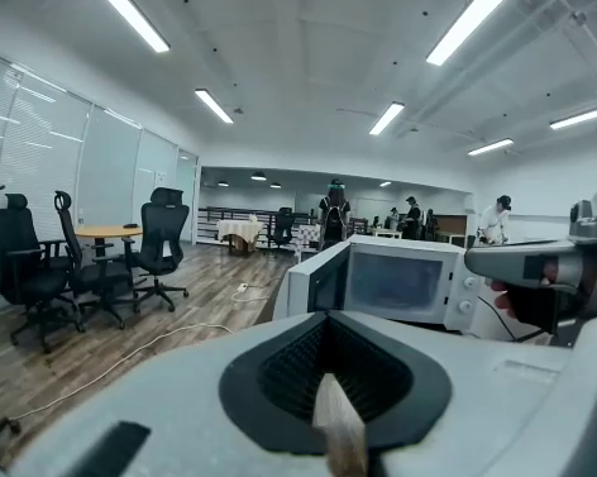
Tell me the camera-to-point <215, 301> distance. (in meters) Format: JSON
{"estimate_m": 2.22}

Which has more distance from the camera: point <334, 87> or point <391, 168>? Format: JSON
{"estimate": "point <391, 168>"}

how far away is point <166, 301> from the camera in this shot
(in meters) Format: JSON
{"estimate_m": 2.04}

